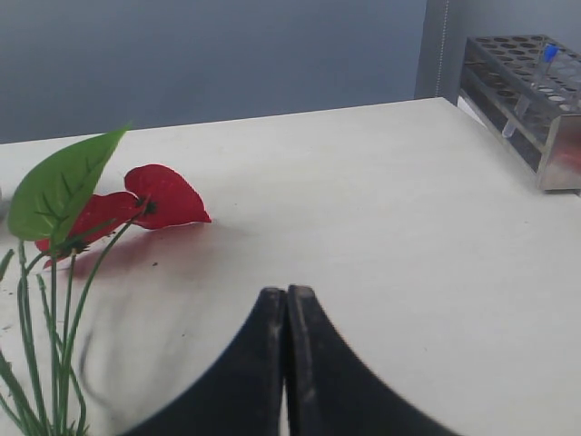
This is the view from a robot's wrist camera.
### Locate a metal rack and estimate the distance from the camera (mm). Answer "unknown" if you can't see it.
<535, 91>, 493 millimetres

### Depth to the point at <381, 374>, please.
Roughly 310 millimetres

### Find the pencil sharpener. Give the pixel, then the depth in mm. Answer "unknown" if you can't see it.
unknown

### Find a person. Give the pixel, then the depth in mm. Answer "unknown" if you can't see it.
unknown

